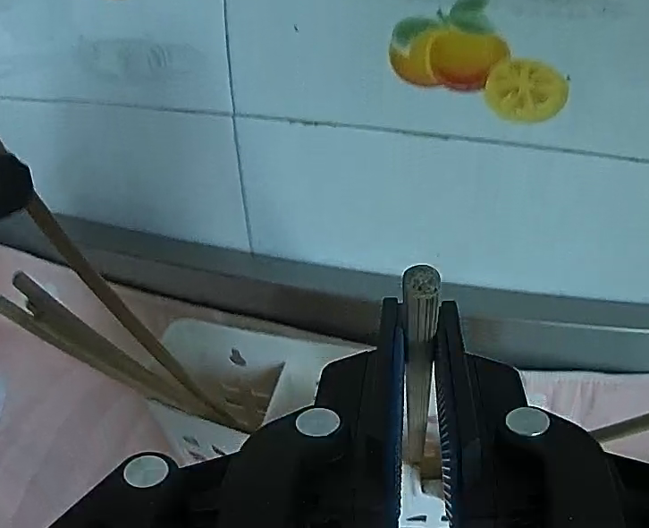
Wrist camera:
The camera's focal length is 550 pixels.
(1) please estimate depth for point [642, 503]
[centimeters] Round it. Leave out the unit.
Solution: 7
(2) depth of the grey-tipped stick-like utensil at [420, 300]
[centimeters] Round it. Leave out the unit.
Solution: 12
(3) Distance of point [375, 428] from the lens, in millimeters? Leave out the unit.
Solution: 89
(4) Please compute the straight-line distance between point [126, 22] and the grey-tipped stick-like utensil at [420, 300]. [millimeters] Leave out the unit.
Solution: 295
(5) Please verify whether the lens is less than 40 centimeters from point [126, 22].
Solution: yes
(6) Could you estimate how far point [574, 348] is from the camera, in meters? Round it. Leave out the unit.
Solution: 0.34
